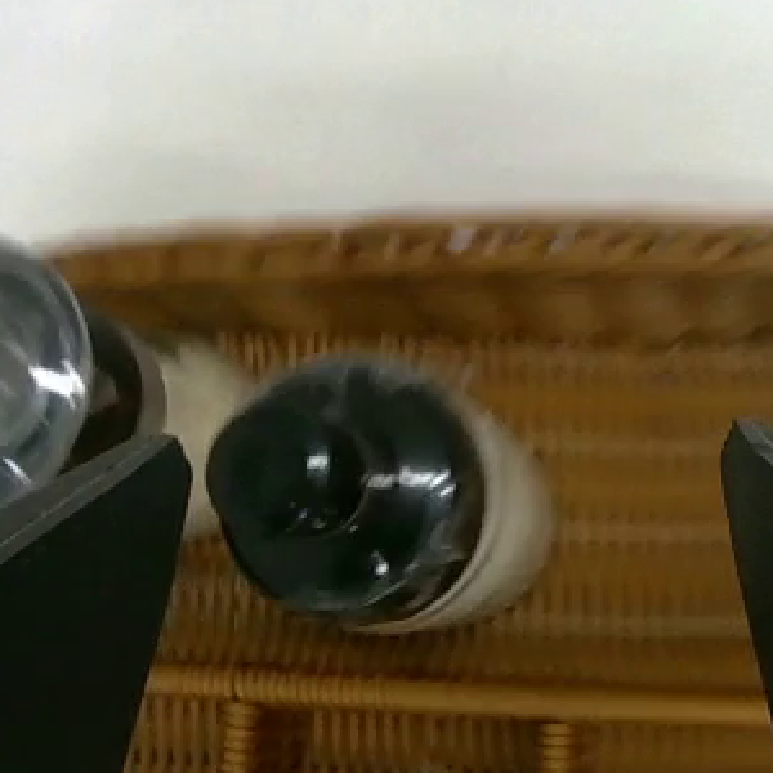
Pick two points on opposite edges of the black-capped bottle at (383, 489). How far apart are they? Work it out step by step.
Actual span ≈ 5.5 cm
Opposite edges: (339, 621), (422, 374)
Apparent span = √((422 − 339)² + (621 − 374)²) = 261 px
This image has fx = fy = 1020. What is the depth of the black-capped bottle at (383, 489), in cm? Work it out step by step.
Depth = focal length × actual span ÷ apparent span = 1020 × 5.5 ÷ 261 = 21.5 cm
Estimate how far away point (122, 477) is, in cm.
12.4
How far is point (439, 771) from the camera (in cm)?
29.9
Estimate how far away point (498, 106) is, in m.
0.37
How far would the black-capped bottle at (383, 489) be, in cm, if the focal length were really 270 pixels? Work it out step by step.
Depth = focal length × actual span ÷ apparent span = 270 × 5.5 ÷ 261 = 5.7 cm
